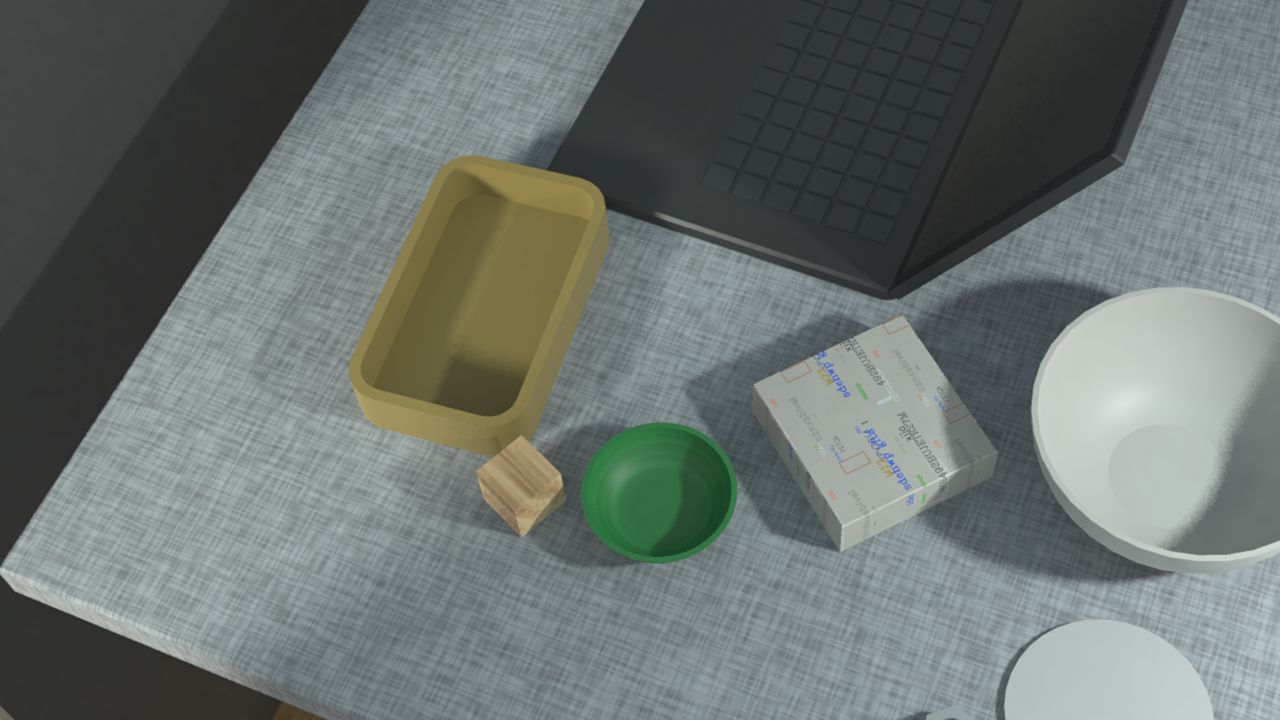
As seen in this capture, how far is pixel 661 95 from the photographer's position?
1.089m

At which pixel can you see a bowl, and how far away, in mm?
(659, 492), 962 mm

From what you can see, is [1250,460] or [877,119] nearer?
[1250,460]

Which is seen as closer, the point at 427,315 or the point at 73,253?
the point at 427,315

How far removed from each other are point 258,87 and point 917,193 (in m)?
0.518

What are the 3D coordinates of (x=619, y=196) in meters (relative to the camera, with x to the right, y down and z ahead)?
(-0.012, -0.093, 1.053)

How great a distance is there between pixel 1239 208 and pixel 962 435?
233mm

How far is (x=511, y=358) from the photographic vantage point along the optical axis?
3.320ft

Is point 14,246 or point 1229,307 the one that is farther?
point 14,246

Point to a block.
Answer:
(521, 485)

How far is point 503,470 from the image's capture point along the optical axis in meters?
0.944

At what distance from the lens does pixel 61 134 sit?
1110 millimetres

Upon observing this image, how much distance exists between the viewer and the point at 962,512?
0.950m

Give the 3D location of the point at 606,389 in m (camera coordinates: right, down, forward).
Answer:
(-0.018, 0.016, 1.001)

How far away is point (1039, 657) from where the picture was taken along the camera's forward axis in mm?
902

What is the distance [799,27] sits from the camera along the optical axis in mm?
1108

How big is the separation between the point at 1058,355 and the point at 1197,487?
102 mm

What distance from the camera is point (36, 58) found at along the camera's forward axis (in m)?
1.064

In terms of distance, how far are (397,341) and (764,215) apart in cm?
21.8
